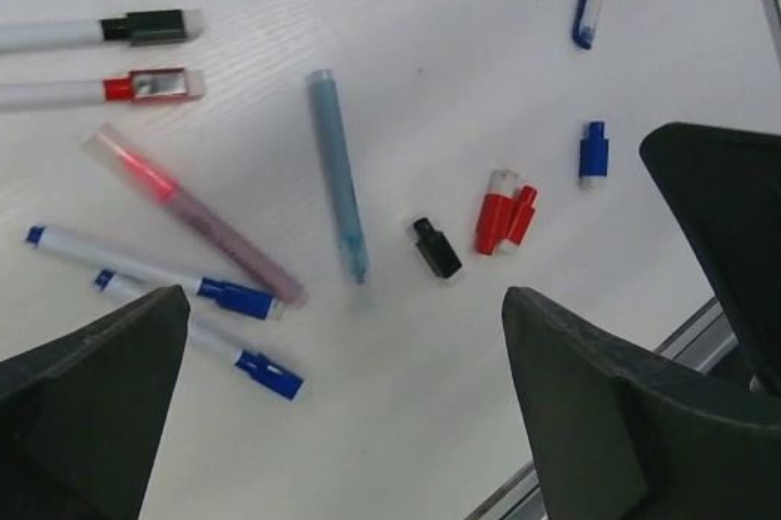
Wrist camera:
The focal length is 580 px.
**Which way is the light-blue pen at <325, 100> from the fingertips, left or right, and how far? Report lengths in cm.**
Close to 1.4 cm to the left.

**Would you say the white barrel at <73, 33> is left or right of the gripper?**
The white barrel at <73, 33>? left.

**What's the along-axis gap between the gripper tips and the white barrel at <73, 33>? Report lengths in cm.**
About 12.6 cm along the axis.

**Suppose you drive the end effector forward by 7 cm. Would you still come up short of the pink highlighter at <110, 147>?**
yes

